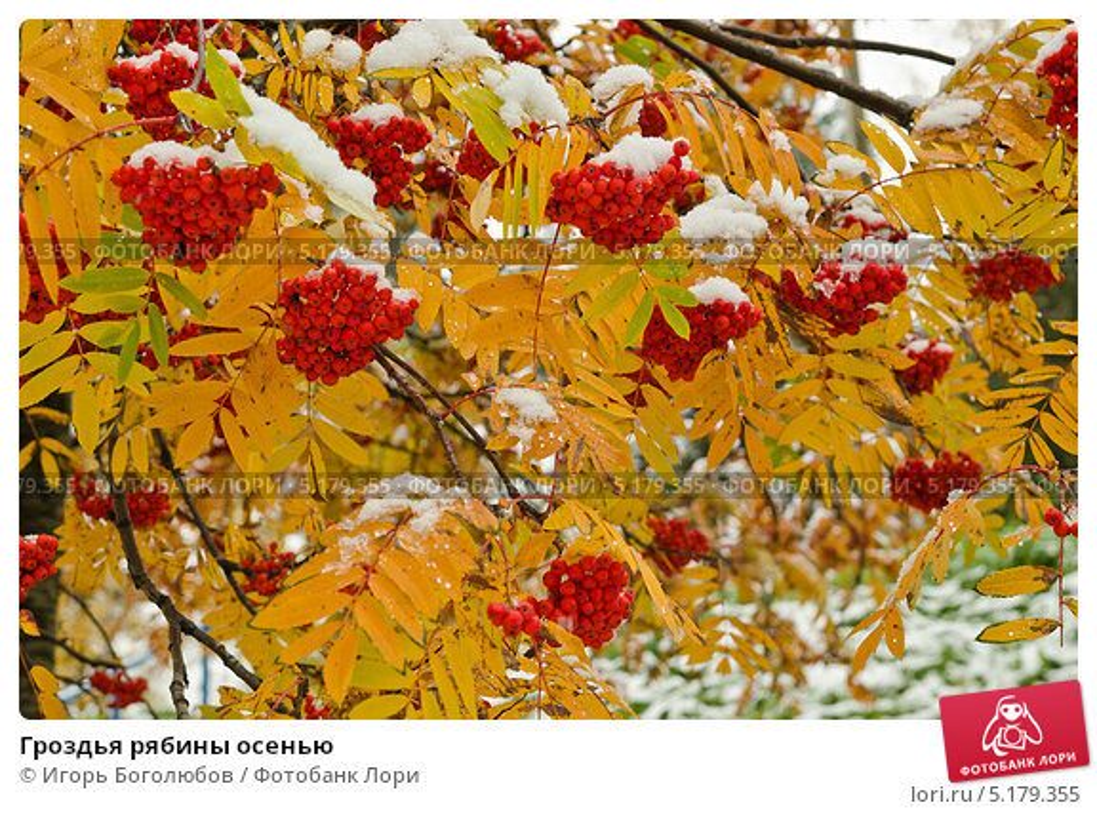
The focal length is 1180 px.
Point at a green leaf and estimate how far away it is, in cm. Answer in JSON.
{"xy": [107, 280], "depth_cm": 73.8}
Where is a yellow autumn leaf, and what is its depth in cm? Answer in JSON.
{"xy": [1017, 581], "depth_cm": 82.3}
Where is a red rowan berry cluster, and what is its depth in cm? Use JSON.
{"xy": [191, 200], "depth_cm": 67.6}
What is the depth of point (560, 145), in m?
0.771
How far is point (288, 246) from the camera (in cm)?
77.5
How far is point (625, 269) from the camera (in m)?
0.793
